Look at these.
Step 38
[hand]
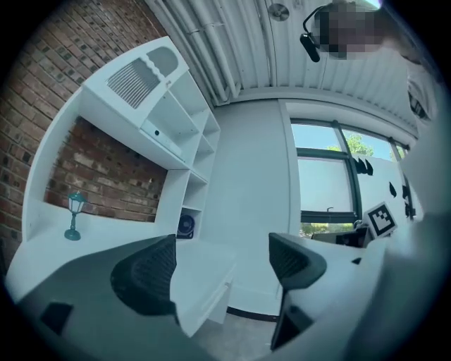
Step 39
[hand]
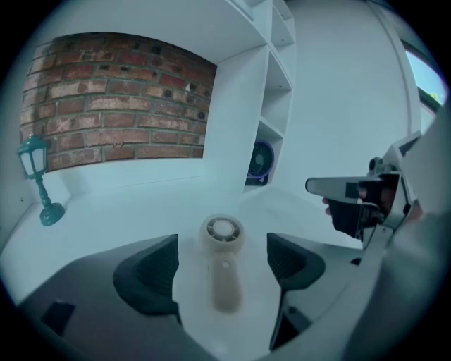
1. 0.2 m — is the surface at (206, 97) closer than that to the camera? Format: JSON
{"result": false}
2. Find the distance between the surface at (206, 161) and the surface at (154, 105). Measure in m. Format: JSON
{"result_m": 0.314}
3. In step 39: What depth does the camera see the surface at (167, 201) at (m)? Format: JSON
{"result_m": 0.270}
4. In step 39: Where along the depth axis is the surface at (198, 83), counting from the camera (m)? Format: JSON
{"result_m": 0.392}
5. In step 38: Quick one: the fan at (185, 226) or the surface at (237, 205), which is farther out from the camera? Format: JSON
{"result": "surface at (237, 205)"}
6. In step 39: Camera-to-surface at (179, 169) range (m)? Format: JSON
{"result_m": 0.406}
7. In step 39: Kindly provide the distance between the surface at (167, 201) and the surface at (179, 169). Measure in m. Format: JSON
{"result_m": 0.173}
